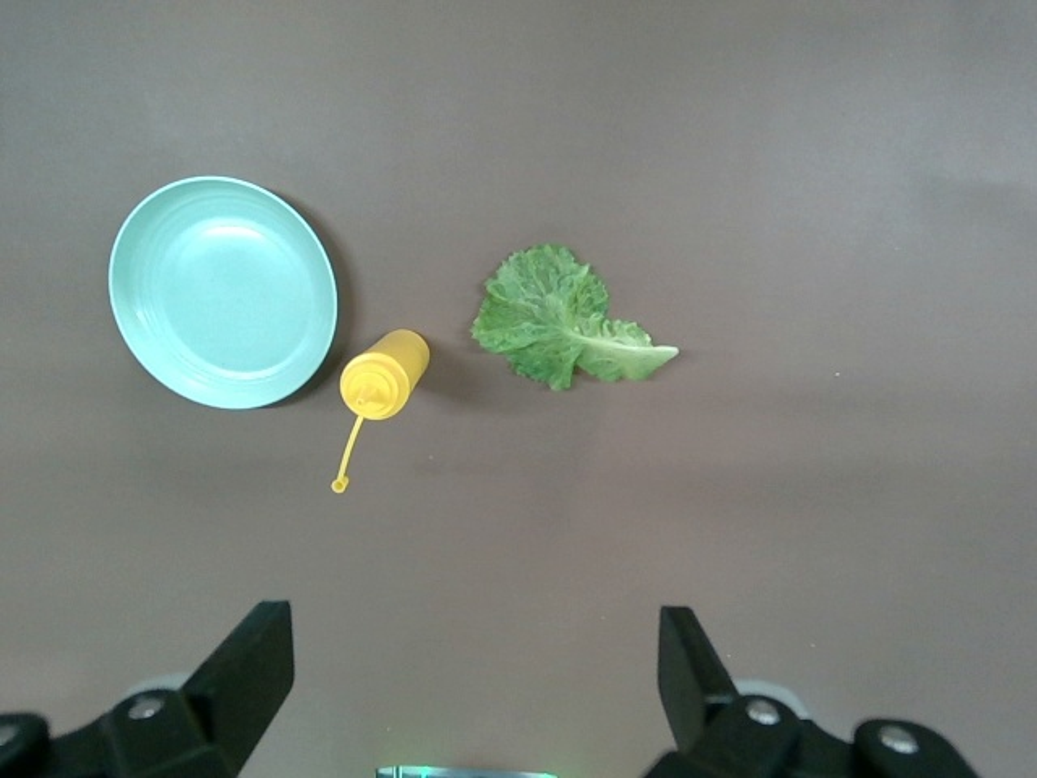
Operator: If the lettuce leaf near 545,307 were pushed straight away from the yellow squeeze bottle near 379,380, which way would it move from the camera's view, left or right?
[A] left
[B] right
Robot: [B] right
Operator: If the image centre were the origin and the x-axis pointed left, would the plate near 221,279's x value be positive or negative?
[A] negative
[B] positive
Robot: [B] positive
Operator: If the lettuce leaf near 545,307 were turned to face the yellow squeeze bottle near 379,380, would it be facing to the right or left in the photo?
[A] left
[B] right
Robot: [A] left
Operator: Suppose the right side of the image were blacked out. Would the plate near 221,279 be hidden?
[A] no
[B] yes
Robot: [A] no
